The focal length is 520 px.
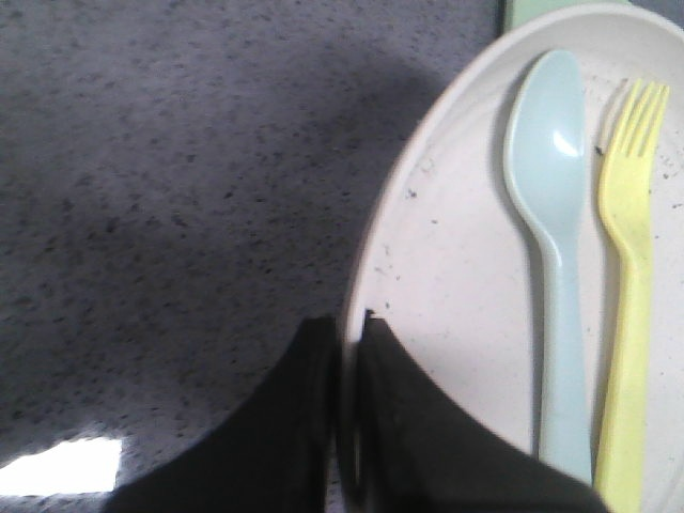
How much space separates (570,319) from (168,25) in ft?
0.610

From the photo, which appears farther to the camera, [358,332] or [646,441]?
[646,441]

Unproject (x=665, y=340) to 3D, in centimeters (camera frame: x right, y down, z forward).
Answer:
(12.2, 4.1, 20.0)

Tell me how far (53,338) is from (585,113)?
0.630 ft

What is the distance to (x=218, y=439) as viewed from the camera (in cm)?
7.1

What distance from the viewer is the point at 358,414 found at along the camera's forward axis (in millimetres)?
106

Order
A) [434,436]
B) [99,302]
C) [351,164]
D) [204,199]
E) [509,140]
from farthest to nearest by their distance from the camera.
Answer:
[351,164]
[204,199]
[99,302]
[509,140]
[434,436]

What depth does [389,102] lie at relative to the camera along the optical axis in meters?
0.273

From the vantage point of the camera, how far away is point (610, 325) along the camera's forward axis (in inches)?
7.54

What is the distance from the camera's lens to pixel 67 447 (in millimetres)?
173

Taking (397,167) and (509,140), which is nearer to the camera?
(397,167)

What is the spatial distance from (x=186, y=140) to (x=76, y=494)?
130 millimetres

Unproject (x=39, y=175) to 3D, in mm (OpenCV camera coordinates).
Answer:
(-102, -19, 178)

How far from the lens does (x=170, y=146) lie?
0.671 ft

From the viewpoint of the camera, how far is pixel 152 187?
0.199m

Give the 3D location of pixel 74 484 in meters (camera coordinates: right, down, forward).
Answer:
(-0.088, 0.082, 0.172)

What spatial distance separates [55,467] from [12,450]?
1.4 cm

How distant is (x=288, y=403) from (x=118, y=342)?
12.6 cm

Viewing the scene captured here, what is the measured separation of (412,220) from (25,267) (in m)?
0.127

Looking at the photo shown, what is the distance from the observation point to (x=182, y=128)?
0.683ft

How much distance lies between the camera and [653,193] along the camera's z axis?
7.65 inches

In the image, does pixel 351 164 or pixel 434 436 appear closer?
pixel 434 436

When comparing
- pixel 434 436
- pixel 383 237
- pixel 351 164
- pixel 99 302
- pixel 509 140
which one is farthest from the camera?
pixel 351 164
